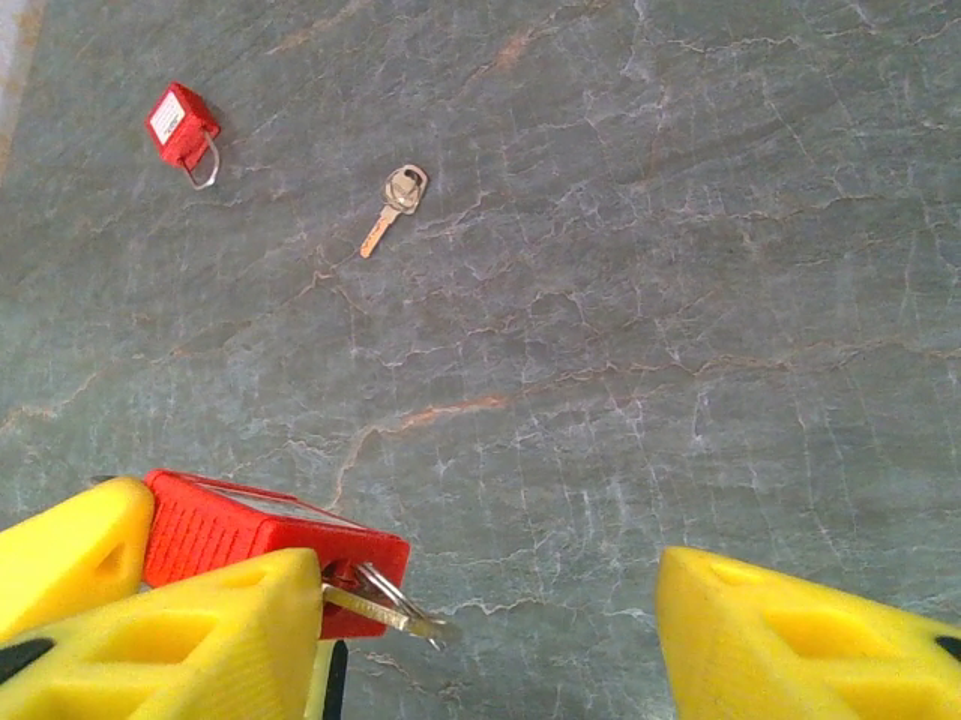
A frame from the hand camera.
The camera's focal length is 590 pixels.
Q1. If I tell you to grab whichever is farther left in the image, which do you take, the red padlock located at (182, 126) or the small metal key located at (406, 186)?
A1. the red padlock

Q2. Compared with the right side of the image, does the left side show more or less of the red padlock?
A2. more

